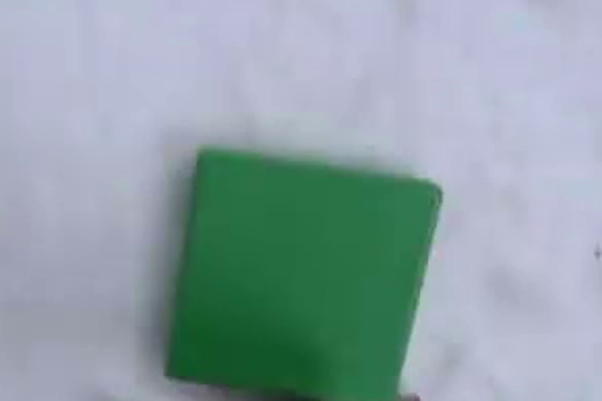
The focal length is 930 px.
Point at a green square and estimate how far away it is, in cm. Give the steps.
Pixel: (303, 278)
Edges: (179, 260), (418, 299)
Apparent size = √((418 - 179)² + (299 - 260)²) = 242 px
Physical size ≈ 3.5 cm
Depth = focal length × physical size / apparent size = 930 × 3.5 / 242 = 13.5 cm
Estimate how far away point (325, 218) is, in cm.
13.2
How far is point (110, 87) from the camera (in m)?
0.134
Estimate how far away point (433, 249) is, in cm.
14.1
